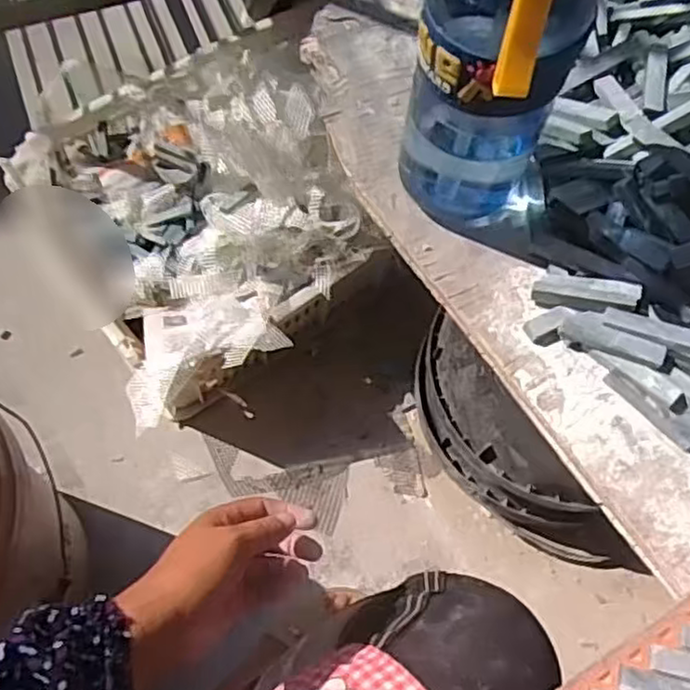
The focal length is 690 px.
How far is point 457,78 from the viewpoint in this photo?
14.06 inches

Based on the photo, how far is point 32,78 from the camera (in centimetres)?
97.8

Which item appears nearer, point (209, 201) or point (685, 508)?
point (685, 508)

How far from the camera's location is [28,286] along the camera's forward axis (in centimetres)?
87.6

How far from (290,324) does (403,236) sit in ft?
1.331

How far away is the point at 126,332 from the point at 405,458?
37.9 centimetres

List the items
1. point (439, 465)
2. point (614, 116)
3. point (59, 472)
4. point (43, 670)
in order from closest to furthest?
1. point (43, 670)
2. point (614, 116)
3. point (59, 472)
4. point (439, 465)

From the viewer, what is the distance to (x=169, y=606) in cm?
36.5

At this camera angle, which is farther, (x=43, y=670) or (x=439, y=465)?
(x=439, y=465)

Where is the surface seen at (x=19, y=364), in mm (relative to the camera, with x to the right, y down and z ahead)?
(-395, 23, 835)

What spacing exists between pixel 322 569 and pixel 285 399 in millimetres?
215

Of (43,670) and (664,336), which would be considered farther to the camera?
(664,336)

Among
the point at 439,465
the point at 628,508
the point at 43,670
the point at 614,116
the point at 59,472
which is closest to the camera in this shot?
the point at 43,670

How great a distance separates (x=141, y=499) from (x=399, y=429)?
1.088 ft

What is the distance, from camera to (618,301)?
438 millimetres

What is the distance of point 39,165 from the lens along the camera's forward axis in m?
0.823

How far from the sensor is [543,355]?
44.8 centimetres

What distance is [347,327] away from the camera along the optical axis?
3.029ft

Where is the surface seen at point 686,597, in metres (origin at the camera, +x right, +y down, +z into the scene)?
(0.188, 0.139, 0.386)

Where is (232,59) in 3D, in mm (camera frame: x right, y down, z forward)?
(-145, -371, 896)

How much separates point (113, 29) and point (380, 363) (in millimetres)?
651

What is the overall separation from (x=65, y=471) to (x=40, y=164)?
36.6 centimetres

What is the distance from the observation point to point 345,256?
2.701 feet
